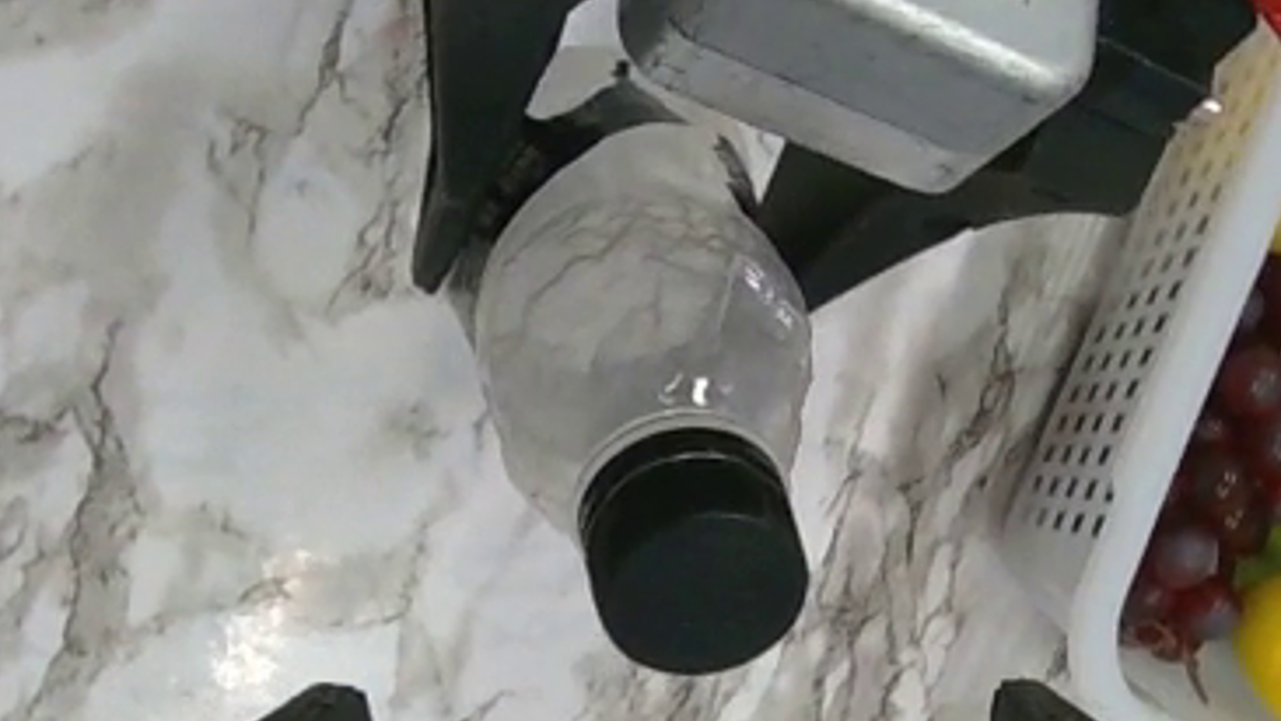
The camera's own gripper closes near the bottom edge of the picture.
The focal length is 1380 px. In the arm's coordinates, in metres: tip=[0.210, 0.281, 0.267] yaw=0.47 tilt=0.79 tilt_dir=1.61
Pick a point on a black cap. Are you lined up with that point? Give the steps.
Black cap: at (694, 547)
Spot straight below the gripper: (352, 471)
Offset right in the image ≈ 0.014 m
Offset up in the image ≈ 0.013 m, ignoring height (the point only appears below the landing spot because of the viewpoint)
Image right, in the arm's axes = (cos(yaw), sin(yaw)) = (cos(0.47), sin(0.47)) = (0.892, 0.453)
Image up, in the arm's axes = (-sin(yaw), cos(yaw)) = (-0.453, 0.892)
Move = offset right × image right + offset up × image up = 0.014 × (0.892, 0.453) + 0.013 × (-0.453, 0.892) = (0.007, 0.018) m
New position = tip + move = (0.210, 0.281) + (0.007, 0.018) = (0.217, 0.299) m
Distance to move = √(0.007² + 0.018²) = 0.019 m
Lined up (within 0.02 m)? 0.019 < 0.02, so yes
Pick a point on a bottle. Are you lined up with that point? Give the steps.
Bottle: at (631, 309)
Spot straight below the gripper: (352, 471)
Offset right in the image ≈ 0.019 m
Offset up in the image ≈ 0.043 m
Image right, in the arm's axes = (cos(yaw), sin(yaw)) = (cos(0.47), sin(0.47)) = (0.892, 0.453)
Image up, in the arm's axes = (-sin(yaw), cos(yaw)) = (-0.453, 0.892)
Move = offset right × image right + offset up × image up = 0.019 × (0.892, 0.453) + 0.043 × (-0.453, 0.892) = (-0.003, 0.047) m
New position = tip + move = (0.210, 0.281) + (-0.003, 0.047) = (0.207, 0.328) m
Distance to move = √((-0.003)² + 0.047²) = 0.047 m
Lined up (within 0.02 m)? 0.047 ≥ 0.02, so no
